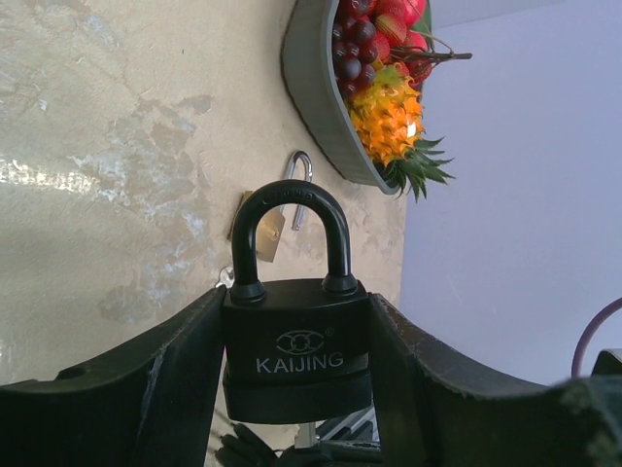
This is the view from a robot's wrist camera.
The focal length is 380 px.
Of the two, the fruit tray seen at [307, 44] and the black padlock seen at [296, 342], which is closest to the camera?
black padlock
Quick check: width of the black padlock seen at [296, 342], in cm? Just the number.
5.1
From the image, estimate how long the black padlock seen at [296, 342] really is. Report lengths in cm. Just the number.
8.2
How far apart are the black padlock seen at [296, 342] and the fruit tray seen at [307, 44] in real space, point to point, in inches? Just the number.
11.4
